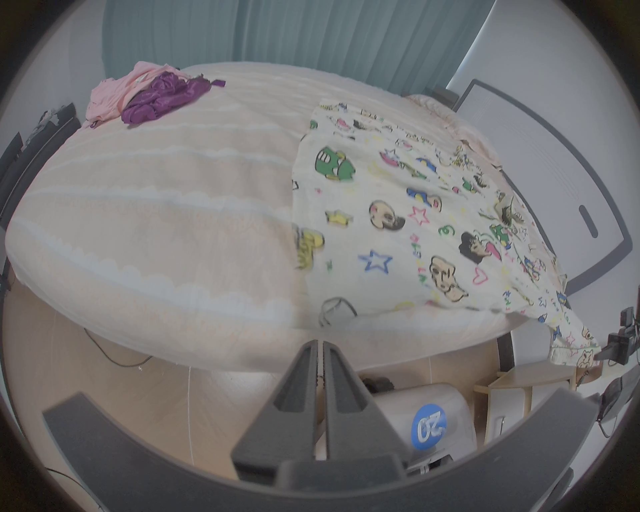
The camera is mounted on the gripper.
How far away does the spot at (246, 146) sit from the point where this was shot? about 0.17 m
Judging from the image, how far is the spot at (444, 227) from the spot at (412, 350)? about 0.14 m
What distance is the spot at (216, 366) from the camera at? about 0.11 m
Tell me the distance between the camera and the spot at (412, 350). about 0.14 m
